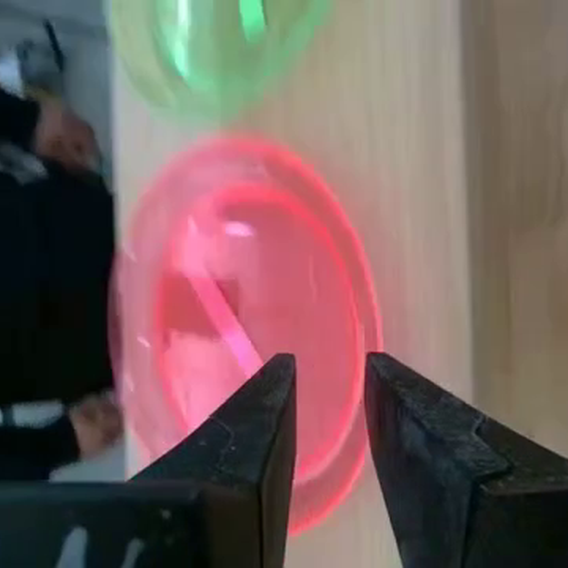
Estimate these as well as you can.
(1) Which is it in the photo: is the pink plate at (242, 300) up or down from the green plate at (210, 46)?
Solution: down
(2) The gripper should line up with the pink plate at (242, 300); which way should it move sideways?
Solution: left
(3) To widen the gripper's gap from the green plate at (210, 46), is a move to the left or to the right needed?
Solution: right
